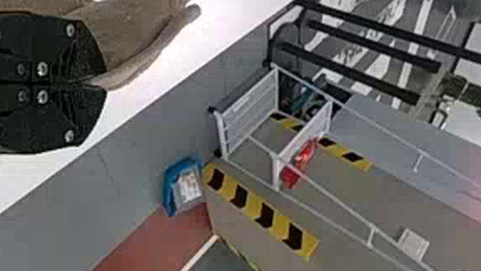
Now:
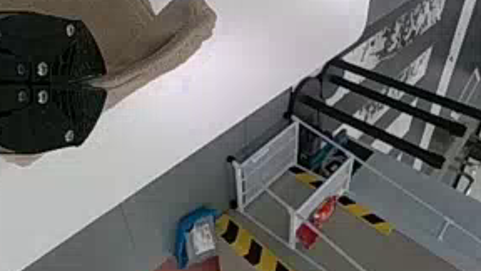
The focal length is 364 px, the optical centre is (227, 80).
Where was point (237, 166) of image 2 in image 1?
[219, 116]
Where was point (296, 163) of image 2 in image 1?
[277, 109]
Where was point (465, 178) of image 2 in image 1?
[440, 114]
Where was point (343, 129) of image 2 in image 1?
[322, 74]
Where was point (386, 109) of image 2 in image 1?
[365, 51]
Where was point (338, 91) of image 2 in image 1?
[316, 36]
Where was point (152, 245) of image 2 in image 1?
[140, 197]
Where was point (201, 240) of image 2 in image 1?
[187, 189]
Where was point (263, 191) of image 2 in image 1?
[245, 139]
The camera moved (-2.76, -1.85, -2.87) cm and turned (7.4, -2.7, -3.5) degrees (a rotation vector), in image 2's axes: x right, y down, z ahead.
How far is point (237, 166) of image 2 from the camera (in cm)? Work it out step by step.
Match in image 1: (219, 116)
Lens distortion: small
Corrected for the turn = (219, 116) rotated by (-7.4, 2.7, 3.5) degrees = (232, 164)
Disparity in x = 232 - 237 = -5 px, too small to triangulate
Depth by eye ≈ 200.6 cm
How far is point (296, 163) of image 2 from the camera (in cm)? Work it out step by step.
Match in image 1: (277, 109)
Lens distortion: small
Corrected for the turn = (277, 109) rotated by (-7.4, 2.7, 3.5) degrees = (292, 161)
Disparity in x = 292 - 296 = -4 px, too small to triangulate
Depth by eye ≈ 252.2 cm
